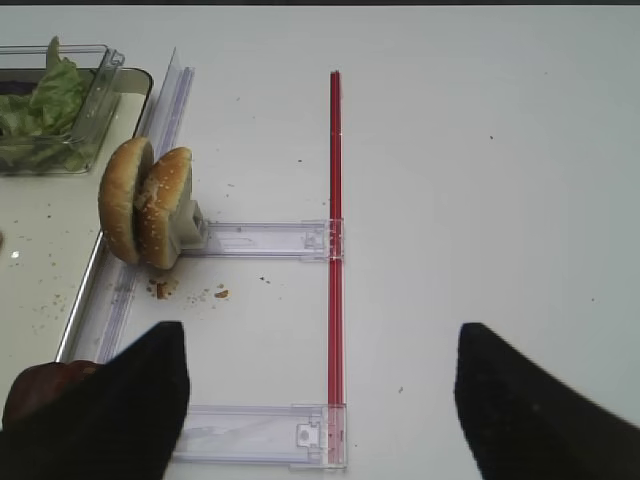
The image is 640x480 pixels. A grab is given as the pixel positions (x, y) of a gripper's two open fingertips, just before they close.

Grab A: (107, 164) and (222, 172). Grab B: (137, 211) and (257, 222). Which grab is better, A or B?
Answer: A

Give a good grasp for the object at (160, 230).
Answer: [[90, 192], [216, 195]]

